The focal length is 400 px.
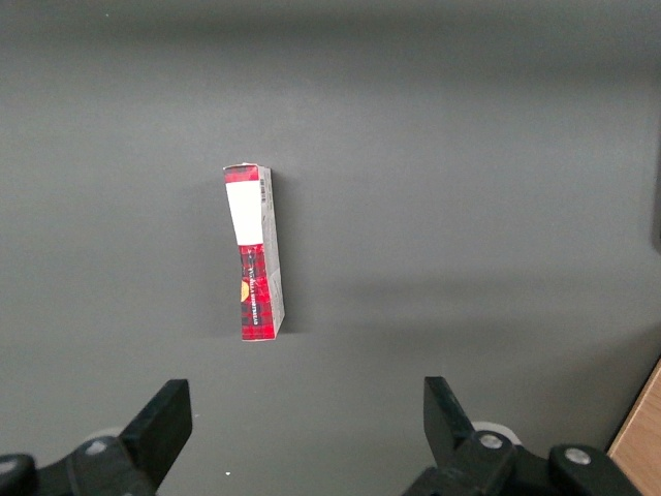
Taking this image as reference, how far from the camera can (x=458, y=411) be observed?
0.373ft

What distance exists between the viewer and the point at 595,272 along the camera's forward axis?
542 mm

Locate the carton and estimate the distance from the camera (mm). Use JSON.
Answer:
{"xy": [254, 255], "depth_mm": 470}

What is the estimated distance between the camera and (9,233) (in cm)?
53.1

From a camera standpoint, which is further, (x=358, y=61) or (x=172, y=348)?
(x=172, y=348)

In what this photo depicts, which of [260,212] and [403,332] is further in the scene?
[403,332]

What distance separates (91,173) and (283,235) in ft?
0.86

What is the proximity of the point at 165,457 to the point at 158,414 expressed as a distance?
15mm

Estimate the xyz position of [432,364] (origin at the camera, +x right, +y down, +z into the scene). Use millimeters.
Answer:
(142, 159, 573)

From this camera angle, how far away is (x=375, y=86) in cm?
49.8

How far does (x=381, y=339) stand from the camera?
1.842 feet

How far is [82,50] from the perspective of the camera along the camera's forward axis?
1.610ft

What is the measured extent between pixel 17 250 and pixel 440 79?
0.60m

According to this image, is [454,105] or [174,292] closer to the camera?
[454,105]

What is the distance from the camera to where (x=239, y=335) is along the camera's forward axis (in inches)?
22.47

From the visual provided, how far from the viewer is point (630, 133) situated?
51.0 centimetres

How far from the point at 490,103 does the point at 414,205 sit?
0.512 ft

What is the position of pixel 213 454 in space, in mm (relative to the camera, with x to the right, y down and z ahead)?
(-180, 301, 597)
